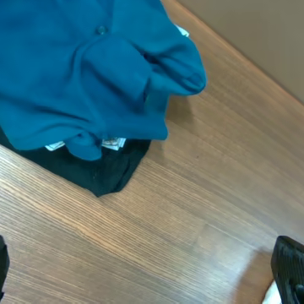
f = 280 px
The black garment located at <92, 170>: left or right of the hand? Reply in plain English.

The black garment located at <92, 170> lies to the gripper's left.

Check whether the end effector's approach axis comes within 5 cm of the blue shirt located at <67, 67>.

no

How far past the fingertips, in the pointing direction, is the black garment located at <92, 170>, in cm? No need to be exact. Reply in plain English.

The approach-axis offset between the TCP and the black garment located at <92, 170> is 22 cm.

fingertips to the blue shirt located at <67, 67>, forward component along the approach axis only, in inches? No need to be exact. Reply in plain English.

The blue shirt located at <67, 67> lies ahead of the gripper tips, along the gripper axis, by 7 in.

